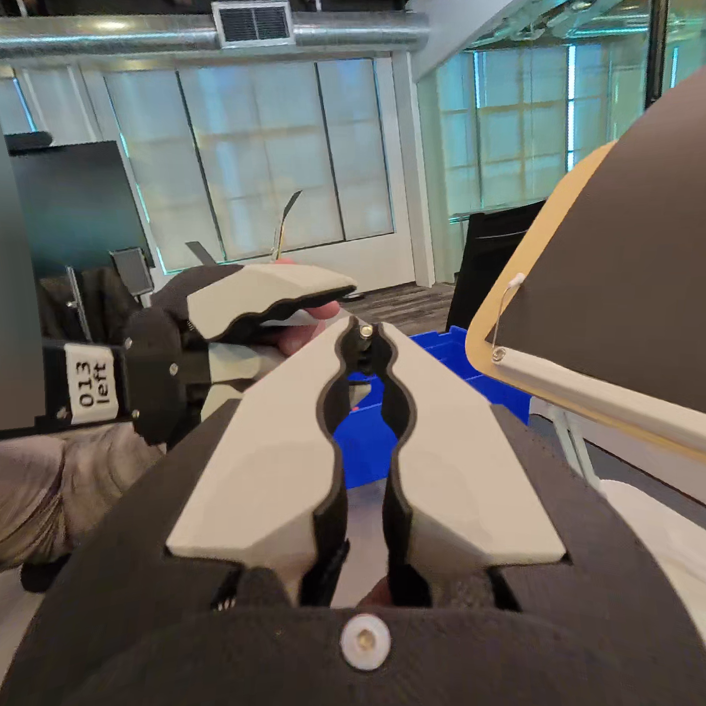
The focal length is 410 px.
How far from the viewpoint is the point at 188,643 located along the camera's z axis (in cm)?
4.9

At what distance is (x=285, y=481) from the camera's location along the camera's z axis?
7.5 centimetres

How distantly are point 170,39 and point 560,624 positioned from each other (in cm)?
500.5

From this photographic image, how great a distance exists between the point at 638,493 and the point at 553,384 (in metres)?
0.227

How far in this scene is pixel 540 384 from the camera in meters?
0.267

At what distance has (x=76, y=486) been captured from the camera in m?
0.369

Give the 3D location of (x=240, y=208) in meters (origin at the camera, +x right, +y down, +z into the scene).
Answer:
(-1.360, -1.755, 5.025)

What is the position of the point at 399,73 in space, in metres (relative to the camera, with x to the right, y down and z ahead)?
(0.567, -3.364, 4.971)

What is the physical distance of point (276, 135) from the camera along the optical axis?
4.949 meters

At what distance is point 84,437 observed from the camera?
1.264ft

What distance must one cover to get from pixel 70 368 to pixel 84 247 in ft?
12.590

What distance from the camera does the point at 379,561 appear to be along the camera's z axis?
0.364 m

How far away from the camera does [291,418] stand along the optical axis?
3.53 inches

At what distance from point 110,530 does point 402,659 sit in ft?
0.165

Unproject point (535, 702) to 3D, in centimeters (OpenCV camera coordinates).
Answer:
(2.0, 3.9, 4.3)

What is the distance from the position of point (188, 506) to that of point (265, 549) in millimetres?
17

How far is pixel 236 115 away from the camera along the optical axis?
15.670 feet

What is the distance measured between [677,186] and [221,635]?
363 millimetres
